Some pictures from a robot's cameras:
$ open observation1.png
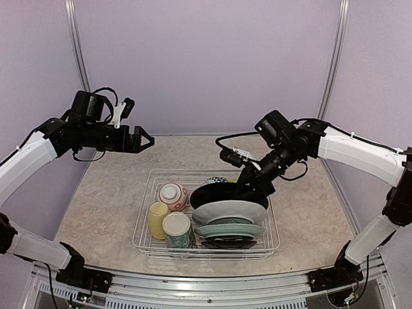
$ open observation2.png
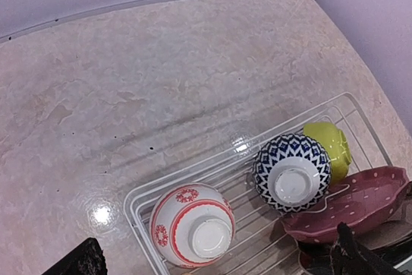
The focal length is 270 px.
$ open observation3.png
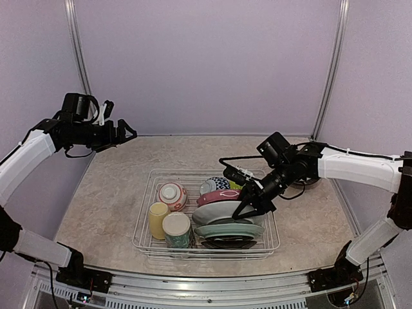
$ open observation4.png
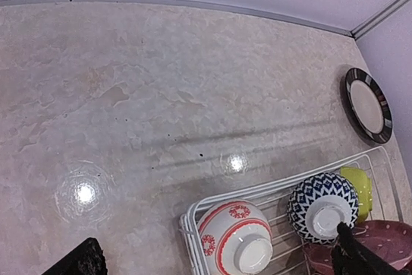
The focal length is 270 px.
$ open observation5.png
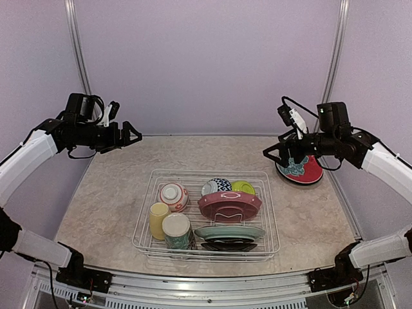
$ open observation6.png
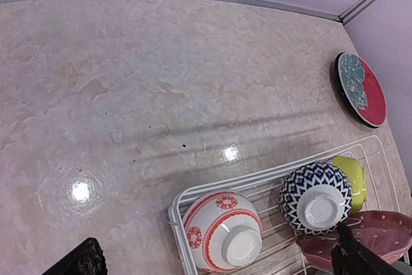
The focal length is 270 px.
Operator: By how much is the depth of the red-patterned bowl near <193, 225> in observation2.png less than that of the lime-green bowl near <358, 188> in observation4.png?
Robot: 108 mm
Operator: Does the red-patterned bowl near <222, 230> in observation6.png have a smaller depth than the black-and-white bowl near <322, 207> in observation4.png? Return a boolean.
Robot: True
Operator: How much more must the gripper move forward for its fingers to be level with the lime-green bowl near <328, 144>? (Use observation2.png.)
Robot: 251 mm
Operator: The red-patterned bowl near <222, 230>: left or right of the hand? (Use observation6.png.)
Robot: Right
